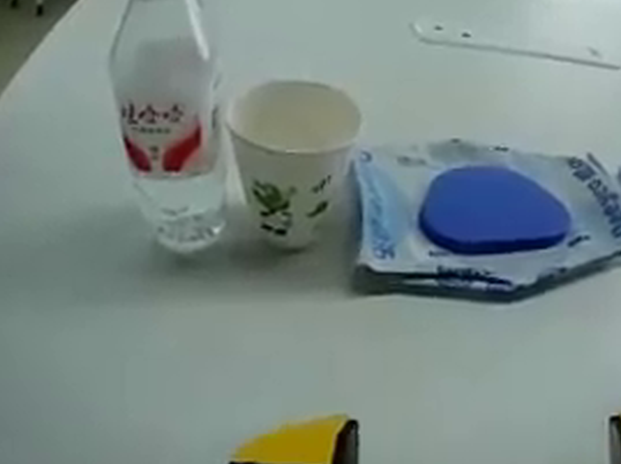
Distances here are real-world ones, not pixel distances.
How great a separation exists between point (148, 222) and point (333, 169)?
13.4cm

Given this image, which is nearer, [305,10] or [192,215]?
[192,215]

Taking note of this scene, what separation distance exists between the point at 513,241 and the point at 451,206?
47 mm

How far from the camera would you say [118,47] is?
0.203 meters

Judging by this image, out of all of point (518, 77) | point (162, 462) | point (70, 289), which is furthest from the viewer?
point (518, 77)

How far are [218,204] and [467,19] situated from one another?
0.456 m

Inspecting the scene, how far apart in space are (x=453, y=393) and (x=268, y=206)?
13.9 centimetres

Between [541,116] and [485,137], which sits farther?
[541,116]

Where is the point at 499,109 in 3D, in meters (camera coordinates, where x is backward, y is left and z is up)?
(-0.419, -0.172, 0.115)

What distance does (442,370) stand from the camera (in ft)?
0.799

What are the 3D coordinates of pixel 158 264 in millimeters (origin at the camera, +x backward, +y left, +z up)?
(-286, 94, -19)

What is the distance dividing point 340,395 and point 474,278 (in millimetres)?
108

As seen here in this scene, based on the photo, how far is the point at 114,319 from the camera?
0.259 m

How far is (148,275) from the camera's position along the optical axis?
281 mm

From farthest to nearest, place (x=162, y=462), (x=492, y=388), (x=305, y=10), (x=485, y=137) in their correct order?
(x=305, y=10)
(x=485, y=137)
(x=492, y=388)
(x=162, y=462)

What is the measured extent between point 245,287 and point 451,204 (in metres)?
0.143

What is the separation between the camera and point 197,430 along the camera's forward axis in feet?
0.724

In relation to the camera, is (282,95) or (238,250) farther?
(238,250)

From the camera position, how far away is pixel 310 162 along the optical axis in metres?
0.242

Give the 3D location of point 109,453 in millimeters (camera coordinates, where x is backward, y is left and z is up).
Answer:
(-209, 108, -104)

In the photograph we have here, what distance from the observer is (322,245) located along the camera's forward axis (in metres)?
0.300

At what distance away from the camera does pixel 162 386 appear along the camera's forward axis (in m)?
0.235

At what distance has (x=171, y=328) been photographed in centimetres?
25.8
